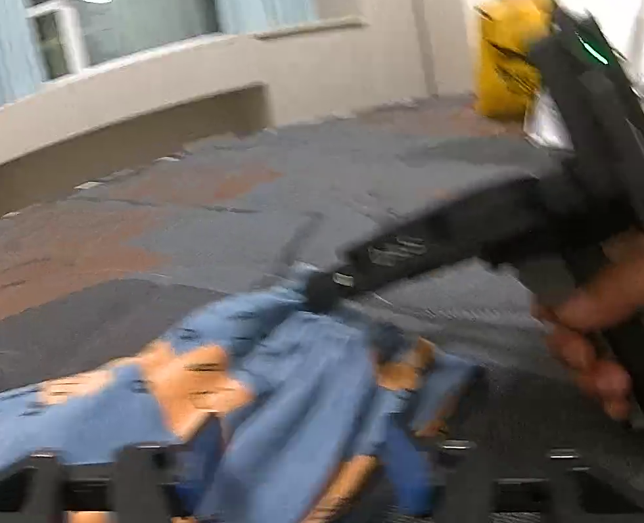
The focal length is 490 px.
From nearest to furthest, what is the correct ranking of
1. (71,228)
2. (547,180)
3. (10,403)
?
(547,180) → (10,403) → (71,228)

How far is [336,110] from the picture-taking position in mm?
1970

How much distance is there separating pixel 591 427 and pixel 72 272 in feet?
1.809

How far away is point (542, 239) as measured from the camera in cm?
18.0

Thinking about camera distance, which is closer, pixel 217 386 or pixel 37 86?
pixel 217 386

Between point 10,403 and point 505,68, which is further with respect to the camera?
point 505,68

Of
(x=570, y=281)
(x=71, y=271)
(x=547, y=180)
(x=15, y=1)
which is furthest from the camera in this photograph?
(x=15, y=1)

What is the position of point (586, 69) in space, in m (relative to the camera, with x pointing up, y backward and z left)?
(0.067, -0.141, -0.089)

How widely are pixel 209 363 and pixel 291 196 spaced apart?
1.510 ft

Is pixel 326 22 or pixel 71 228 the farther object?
pixel 326 22

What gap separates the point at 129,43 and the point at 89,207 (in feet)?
5.726

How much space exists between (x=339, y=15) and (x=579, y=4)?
1.649 metres

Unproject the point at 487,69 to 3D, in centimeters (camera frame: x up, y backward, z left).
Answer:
(40.5, -93.6, -34.3)

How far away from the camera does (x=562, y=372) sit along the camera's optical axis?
0.229 meters

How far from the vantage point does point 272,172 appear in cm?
82.8

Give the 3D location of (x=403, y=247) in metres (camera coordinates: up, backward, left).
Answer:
(0.005, -0.184, -0.030)

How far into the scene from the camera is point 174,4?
231.4 centimetres

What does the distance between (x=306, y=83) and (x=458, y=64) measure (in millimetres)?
771

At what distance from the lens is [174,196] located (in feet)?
2.654

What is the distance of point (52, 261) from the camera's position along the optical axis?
0.613 m

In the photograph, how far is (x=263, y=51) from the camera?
177.6 cm

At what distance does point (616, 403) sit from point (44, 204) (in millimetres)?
1276

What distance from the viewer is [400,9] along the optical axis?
76.46 inches
